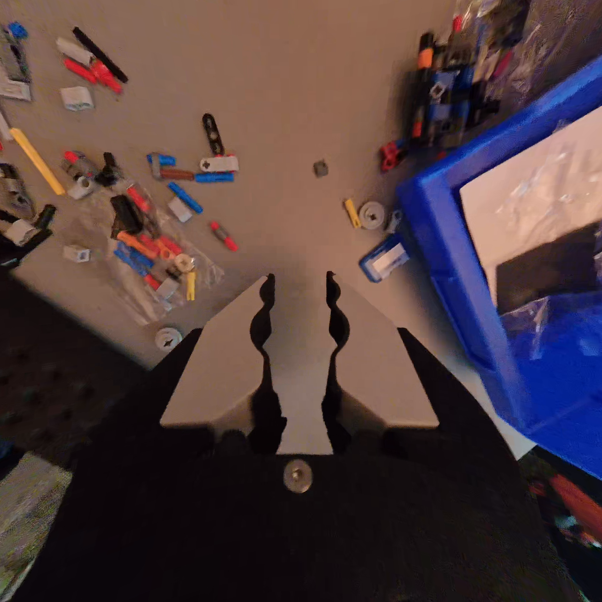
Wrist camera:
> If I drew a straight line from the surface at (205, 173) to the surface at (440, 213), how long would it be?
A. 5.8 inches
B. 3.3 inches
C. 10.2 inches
A. 5.8 inches
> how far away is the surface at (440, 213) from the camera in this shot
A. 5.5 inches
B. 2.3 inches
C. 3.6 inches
A. 5.5 inches
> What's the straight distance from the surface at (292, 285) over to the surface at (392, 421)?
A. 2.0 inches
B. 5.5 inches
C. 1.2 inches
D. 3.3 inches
B. 5.5 inches
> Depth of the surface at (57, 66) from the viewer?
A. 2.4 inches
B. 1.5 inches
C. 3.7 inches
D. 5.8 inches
D. 5.8 inches
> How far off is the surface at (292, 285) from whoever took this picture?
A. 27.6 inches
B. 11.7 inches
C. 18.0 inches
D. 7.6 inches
D. 7.6 inches
